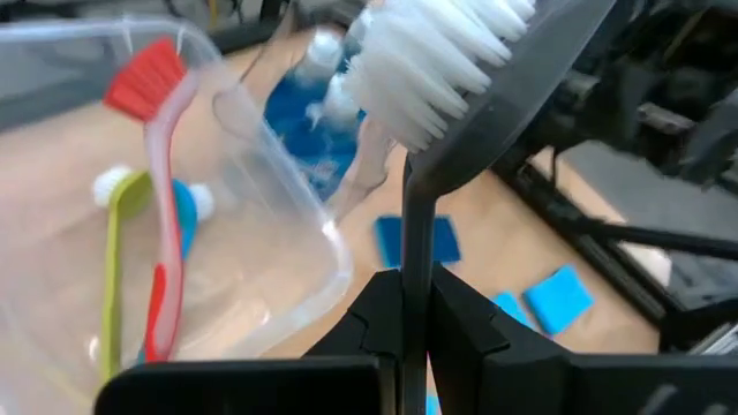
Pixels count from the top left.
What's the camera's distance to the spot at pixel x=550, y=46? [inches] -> ~2.6 in
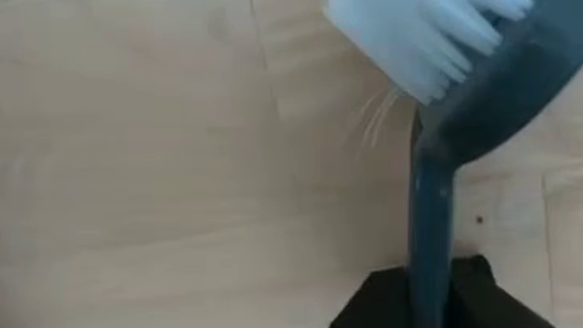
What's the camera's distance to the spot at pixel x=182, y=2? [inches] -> ~3.5 in
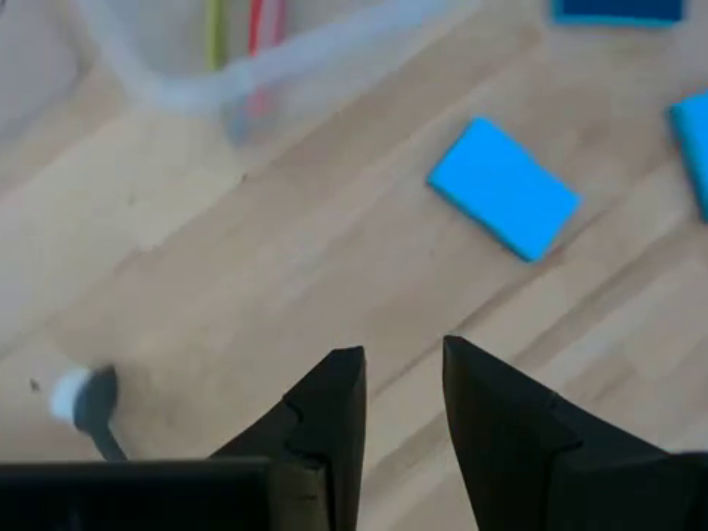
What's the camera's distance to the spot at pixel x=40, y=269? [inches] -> ~13.5 in
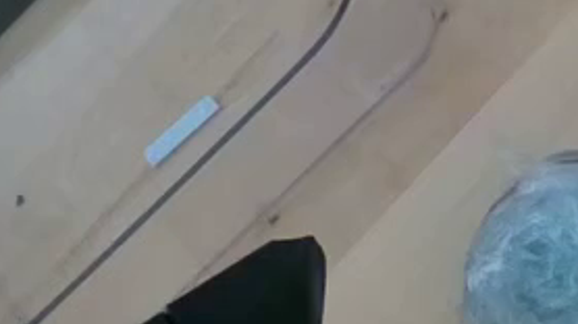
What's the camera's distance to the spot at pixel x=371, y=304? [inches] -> ~10.4 in
